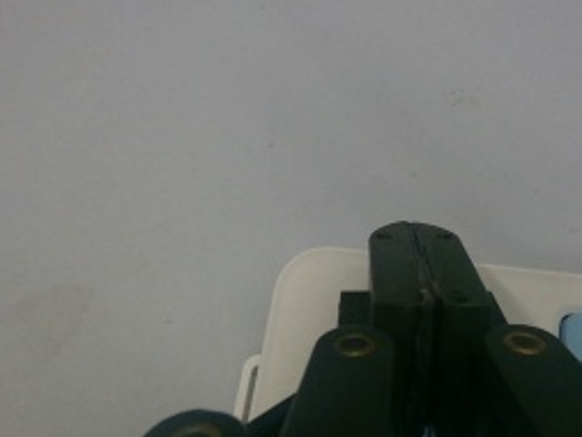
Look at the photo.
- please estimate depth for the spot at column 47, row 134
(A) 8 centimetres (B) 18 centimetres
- B
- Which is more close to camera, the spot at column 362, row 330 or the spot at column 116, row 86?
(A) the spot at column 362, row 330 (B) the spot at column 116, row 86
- A
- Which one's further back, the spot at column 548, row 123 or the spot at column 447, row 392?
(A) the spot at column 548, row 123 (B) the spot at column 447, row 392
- A
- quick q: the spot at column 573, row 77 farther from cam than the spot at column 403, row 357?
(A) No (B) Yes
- B
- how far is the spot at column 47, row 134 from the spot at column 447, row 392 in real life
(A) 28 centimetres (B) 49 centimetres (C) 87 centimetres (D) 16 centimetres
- D
